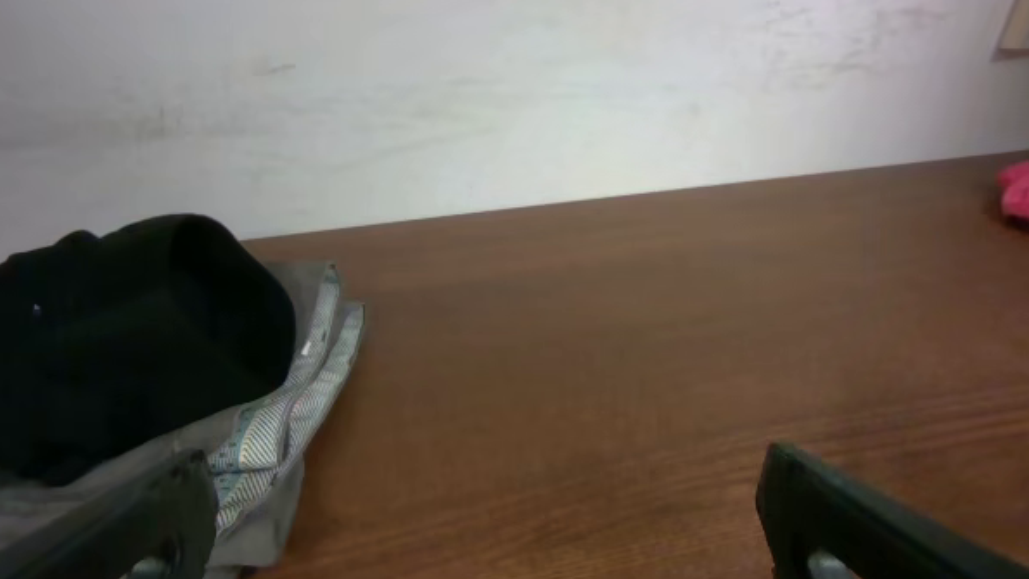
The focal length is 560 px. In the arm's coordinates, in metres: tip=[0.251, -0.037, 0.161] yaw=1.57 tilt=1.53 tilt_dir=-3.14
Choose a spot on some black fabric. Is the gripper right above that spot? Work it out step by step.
Black fabric: at (118, 334)
Going straight down, the gripper lands: below the picture
Gap right in the picture ~ -0.187 m
Gap up in the picture ~ 0.162 m
Picture right, in the arm's axes = (cos(yaw), sin(yaw)) = (cos(1.57), sin(1.57)) = (0.001, 1.000)
Picture up, in the arm's axes = (-sin(yaw), cos(yaw)) = (-1.000, 0.001)
Move = gap right * picture right + gap up * picture up = -0.187 * (0.001, 1.000) + 0.162 * (-1.000, 0.001) = (-0.162, -0.187) m
Target = tip + move = (0.251, -0.037) + (-0.162, -0.187) = (0.089, -0.224) m
Distance to move = sqrt((-0.162)**2 + (-0.187)**2) = 0.247 m
Lined up (within 0.02 m)? 0.247 >= 0.02, so no
